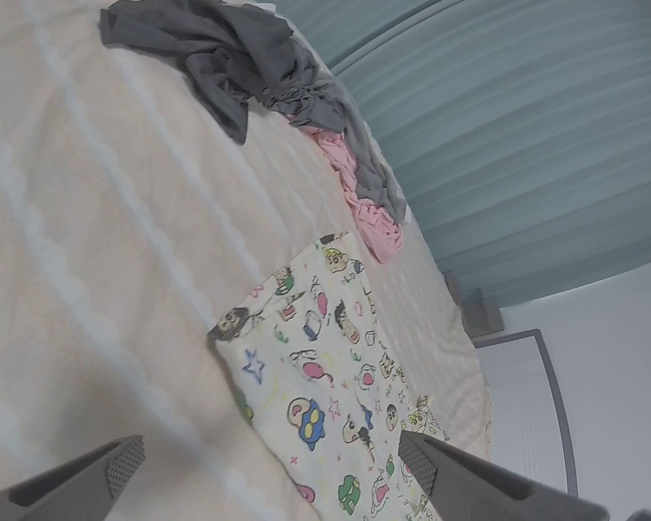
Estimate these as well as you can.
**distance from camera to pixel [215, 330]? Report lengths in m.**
0.193

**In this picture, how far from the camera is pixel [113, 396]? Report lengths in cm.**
11.0

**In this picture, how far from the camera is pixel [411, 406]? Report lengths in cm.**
46.9

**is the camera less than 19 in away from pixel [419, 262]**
no

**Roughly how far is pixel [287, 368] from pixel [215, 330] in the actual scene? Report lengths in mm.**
70

